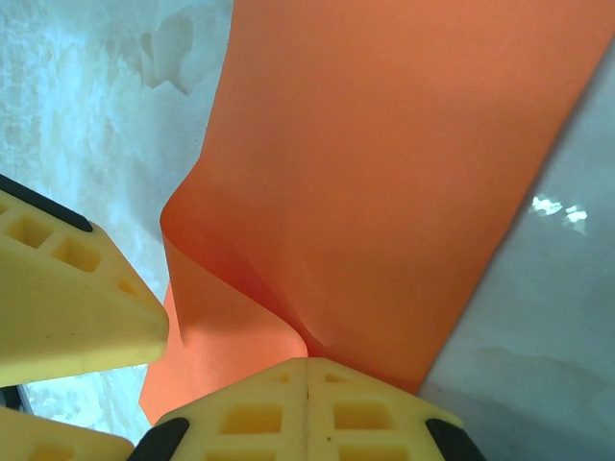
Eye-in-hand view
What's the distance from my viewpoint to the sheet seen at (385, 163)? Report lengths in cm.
8.0 cm
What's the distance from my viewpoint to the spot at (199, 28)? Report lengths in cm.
12.5 cm
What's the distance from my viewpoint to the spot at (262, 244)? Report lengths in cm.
10.7 cm
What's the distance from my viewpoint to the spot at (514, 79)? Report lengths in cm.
6.4 cm
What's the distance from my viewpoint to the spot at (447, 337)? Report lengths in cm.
7.4 cm
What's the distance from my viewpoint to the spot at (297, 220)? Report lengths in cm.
9.8 cm
